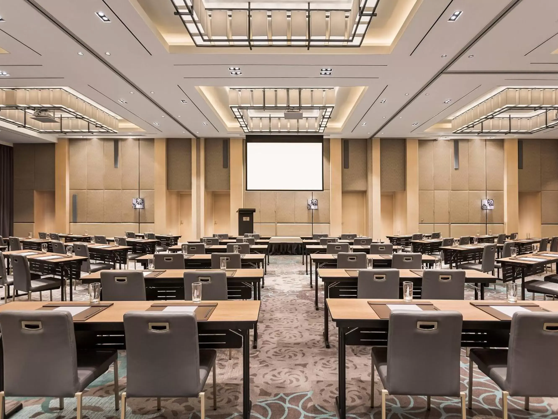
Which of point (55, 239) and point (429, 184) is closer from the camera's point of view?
point (55, 239)

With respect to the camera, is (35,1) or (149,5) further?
(149,5)

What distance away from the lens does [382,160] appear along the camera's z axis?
48.6 feet

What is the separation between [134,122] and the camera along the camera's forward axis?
480 inches

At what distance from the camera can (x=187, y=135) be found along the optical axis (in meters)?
14.3

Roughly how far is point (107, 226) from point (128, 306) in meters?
13.7

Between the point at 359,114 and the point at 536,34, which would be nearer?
the point at 536,34

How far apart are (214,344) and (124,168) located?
549 inches

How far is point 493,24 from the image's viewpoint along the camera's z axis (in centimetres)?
546

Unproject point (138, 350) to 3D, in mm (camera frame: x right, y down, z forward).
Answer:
(-829, 834, 2078)

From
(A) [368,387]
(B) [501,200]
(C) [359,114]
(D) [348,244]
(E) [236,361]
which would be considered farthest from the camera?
(B) [501,200]

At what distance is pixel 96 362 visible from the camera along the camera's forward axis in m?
2.45

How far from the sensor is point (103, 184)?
594 inches

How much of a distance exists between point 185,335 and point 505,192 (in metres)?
16.2

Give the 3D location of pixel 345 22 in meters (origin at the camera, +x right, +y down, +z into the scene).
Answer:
(1.13, -3.15, 5.83)

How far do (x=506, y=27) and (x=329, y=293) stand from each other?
17.0ft

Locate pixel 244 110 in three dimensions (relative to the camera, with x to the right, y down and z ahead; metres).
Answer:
(-1.05, -2.98, 10.54)

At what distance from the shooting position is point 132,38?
6.08 meters

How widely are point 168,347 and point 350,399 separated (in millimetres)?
1676

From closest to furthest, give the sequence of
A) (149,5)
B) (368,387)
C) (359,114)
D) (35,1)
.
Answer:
(368,387), (35,1), (149,5), (359,114)

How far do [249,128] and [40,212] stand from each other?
35.6 ft

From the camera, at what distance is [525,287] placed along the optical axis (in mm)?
5318

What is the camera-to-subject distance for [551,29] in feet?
18.4
